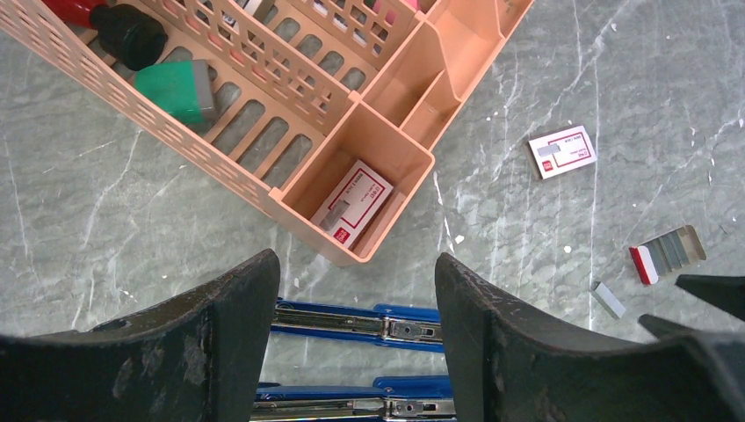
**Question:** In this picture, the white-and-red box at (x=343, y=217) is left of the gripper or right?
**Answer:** Confirmed: left.

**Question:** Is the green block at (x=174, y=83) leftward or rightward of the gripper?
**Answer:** The answer is left.

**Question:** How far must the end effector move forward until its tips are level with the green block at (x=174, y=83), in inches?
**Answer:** Around 6.5 in forward.

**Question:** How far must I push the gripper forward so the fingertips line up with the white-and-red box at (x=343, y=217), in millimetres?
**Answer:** Something like 105 mm.

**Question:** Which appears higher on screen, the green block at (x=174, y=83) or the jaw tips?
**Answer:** In the photo, the green block at (x=174, y=83) appears higher than the jaw tips.

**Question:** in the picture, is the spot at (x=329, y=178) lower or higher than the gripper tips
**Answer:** In the picture, the spot at (x=329, y=178) appears higher than the gripper tips.

